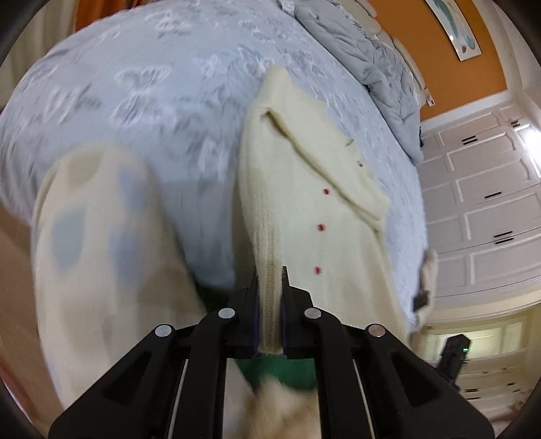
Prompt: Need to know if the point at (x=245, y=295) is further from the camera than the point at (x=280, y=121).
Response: No.

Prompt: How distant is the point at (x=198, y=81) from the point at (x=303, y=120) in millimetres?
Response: Around 201 millimeters.

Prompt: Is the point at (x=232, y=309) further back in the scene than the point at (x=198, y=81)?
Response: No.

